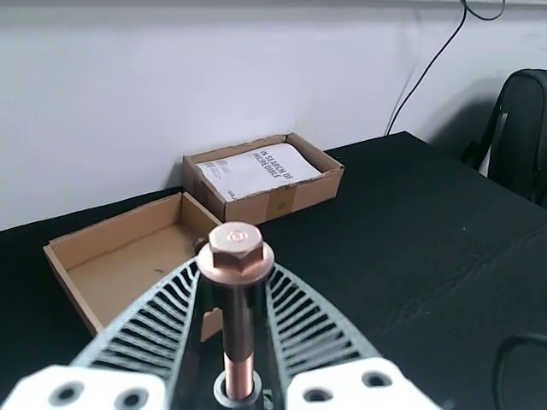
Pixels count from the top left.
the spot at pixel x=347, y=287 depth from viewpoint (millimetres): 426
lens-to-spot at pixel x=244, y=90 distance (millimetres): 514
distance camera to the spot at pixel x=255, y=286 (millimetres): 111
